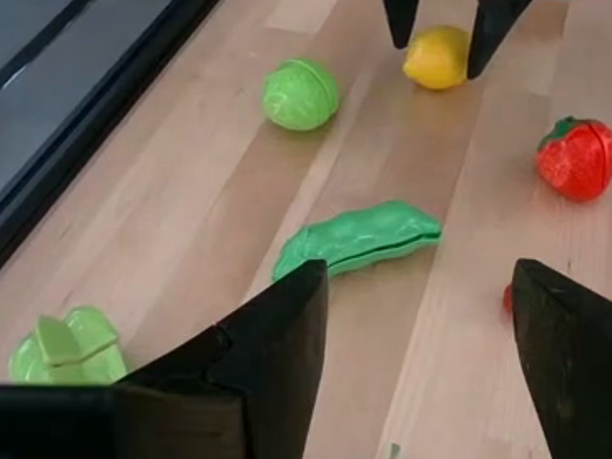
If a scanner read this picture from top to bottom, which of the green pea pod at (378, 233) or the yellow lemon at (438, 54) would get scanned last?

the green pea pod

Suppose you stand behind the camera facing the same way. Which shoulder, left or right, is the yellow lemon farther from?

left

